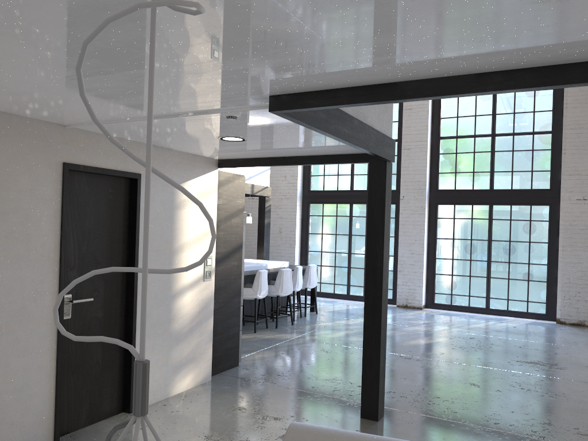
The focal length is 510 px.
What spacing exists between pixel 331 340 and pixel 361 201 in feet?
15.9

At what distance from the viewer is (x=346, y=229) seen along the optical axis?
38.5 ft

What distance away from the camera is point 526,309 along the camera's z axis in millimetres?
9929

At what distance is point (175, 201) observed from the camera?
4713 millimetres

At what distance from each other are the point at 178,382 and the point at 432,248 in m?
7.24

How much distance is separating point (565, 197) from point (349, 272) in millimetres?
4643

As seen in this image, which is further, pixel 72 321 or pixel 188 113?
pixel 72 321

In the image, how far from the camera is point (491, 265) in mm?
10249

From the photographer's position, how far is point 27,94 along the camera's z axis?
278cm

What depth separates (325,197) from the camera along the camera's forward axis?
1193 cm

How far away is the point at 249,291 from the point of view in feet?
25.2

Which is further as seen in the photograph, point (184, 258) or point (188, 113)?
point (184, 258)

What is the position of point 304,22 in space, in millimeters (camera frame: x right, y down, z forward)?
(33, -681, 1681)

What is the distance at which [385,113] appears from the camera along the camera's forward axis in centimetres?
422

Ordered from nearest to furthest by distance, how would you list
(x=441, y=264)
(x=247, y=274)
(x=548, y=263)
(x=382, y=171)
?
(x=382, y=171) < (x=247, y=274) < (x=548, y=263) < (x=441, y=264)

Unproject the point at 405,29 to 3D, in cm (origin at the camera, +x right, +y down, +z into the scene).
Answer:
(38, -67, 172)

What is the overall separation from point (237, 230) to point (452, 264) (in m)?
6.30

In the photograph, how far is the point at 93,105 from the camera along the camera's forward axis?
299cm

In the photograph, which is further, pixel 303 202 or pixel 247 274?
pixel 303 202

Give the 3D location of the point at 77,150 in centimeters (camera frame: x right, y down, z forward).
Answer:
(-160, -58, 375)

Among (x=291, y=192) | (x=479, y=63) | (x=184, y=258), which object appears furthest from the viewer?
(x=291, y=192)

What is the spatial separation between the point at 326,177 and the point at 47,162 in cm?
884

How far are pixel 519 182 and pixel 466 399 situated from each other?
20.8 feet
